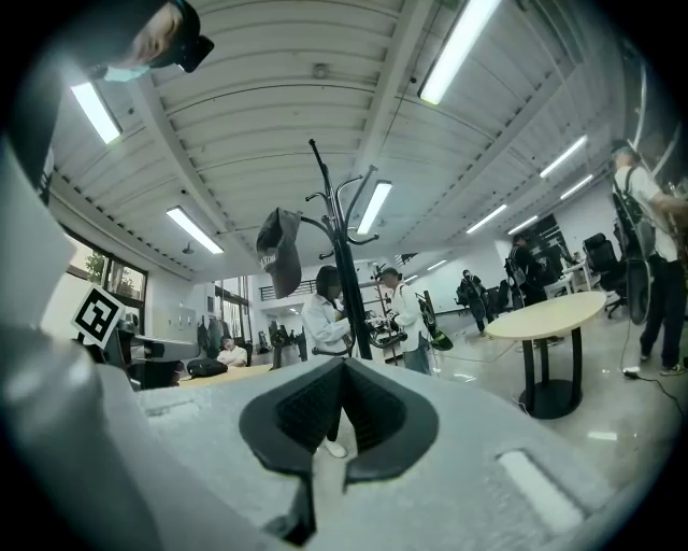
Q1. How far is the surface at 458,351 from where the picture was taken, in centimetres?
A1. 247.9

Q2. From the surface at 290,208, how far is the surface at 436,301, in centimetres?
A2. 455.2

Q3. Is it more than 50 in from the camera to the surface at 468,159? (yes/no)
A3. Yes.

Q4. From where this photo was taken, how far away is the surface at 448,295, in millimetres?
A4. 4329

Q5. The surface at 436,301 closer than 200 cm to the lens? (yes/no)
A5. No.

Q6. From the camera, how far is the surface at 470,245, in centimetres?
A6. 410.6

